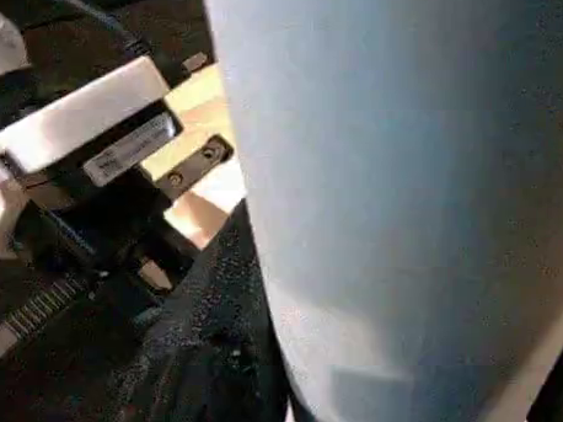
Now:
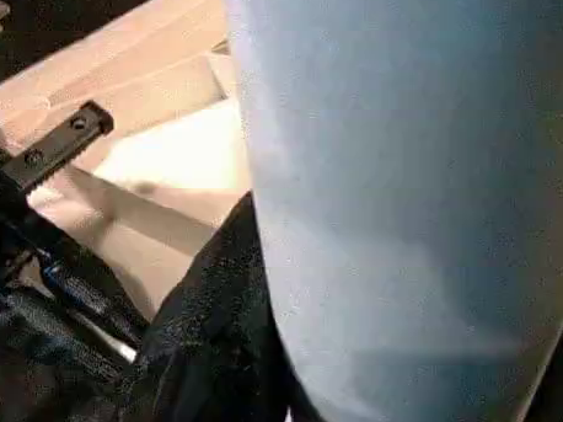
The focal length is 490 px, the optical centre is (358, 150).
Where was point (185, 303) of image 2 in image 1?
on the gripper
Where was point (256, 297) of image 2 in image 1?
on the gripper
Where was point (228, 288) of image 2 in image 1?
on the gripper
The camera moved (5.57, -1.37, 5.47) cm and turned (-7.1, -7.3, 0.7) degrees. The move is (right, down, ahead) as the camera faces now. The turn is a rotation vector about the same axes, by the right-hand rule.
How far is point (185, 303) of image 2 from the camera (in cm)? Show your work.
In image 1: it moves with the camera, so can't triangulate
Estimated depth ≈ 7.8 cm
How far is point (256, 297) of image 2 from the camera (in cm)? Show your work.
In image 1: it moves with the camera, so can't triangulate
Estimated depth ≈ 8.2 cm
